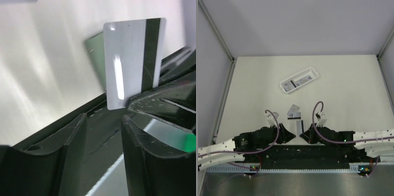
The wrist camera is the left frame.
[INFO] the credit card at [130, 61] depth value (inches): 5.7
[INFO] the sage-green card holder at [96, 55] distance to camera (inches): 10.5
[INFO] depth of pixel [6, 69] (inches): 7.1
[INFO] pixel [87, 10] or pixel [45, 134] farther away: pixel [87, 10]
[INFO] depth gap pixel [154, 76] vs pixel [130, 146] (inches): 2.0
[INFO] pixel [87, 10]–the credit card at [130, 61] distance (inches): 6.6
[INFO] pixel [170, 141] camera distance (inches): 20.5
[INFO] pixel [110, 84] z-depth (inches): 6.0
